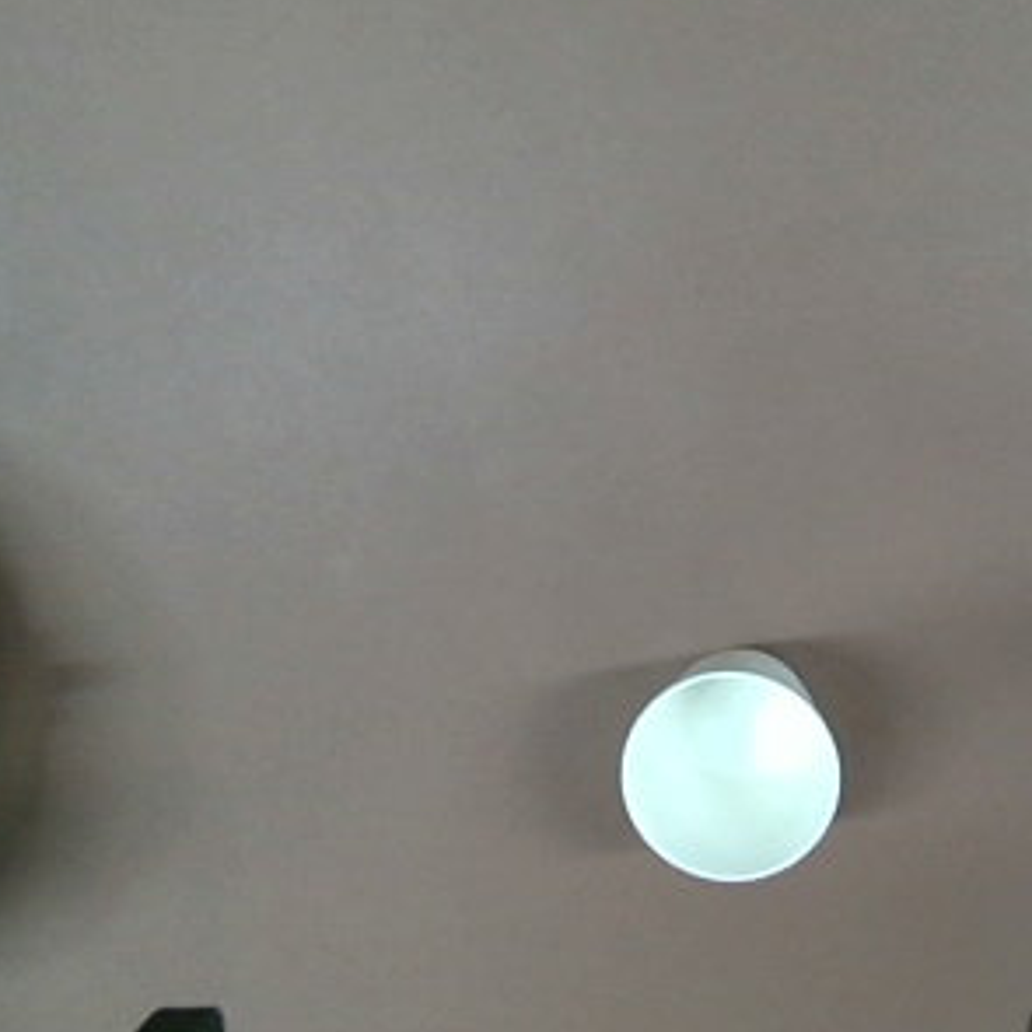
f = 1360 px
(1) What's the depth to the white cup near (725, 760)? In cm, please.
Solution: 51.0
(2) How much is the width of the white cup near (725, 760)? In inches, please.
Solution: 3.1
